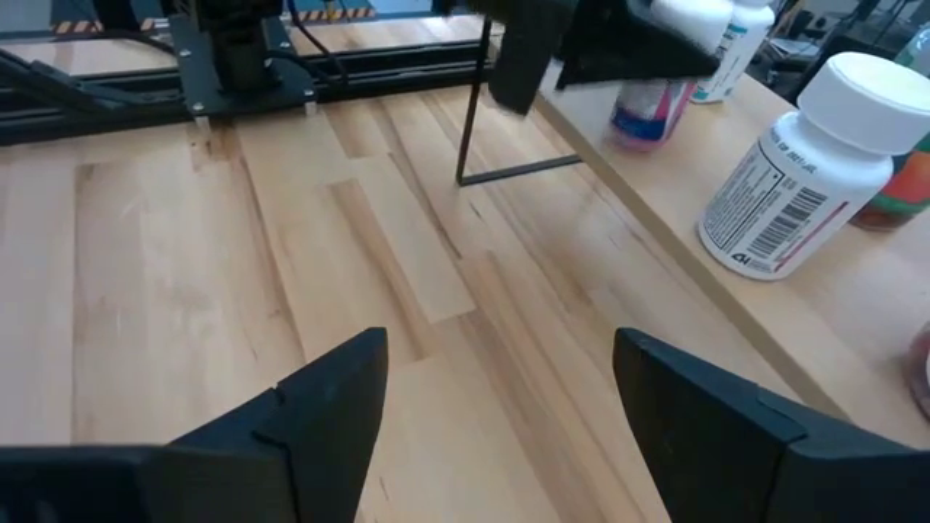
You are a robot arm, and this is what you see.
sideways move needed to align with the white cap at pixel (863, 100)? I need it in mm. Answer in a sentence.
The arm's lateral step to align the jaws with the white cap at pixel (863, 100) is 134 millimetres right.

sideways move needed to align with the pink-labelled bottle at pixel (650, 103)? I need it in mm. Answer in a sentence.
The arm's lateral step to align the jaws with the pink-labelled bottle at pixel (650, 103) is 93 millimetres right.

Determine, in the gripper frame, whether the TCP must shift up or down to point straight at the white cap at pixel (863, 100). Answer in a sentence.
To aim directly at the white cap at pixel (863, 100), the end effector must shift, in its own frame, up.

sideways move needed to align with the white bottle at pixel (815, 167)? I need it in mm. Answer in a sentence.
The arm's lateral step to align the jaws with the white bottle at pixel (815, 167) is 129 millimetres right.

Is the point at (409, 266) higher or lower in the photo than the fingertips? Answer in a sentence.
The point at (409, 266) is higher in the photo.

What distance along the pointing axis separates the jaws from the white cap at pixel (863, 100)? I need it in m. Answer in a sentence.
The remaining forward travel before the fingers are even with the white cap at pixel (863, 100) is 0.082 metres.

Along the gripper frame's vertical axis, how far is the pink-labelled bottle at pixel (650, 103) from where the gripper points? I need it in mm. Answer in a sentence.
In gripper coordinates, the vertical correction needed to align with the pink-labelled bottle at pixel (650, 103) is 47 millimetres up.

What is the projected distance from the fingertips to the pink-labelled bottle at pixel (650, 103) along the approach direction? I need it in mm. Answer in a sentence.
The forward distance from the fingertips along the gripper's pointing direction to the pink-labelled bottle at pixel (650, 103) is 177 millimetres.

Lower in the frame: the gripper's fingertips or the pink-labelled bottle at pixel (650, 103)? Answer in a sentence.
The gripper's fingertips are lower in the frame.

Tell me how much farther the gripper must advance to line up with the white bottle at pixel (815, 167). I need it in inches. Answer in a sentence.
The along-axis distance from the fingertips to the white bottle at pixel (815, 167) works out to 3.6 inches.

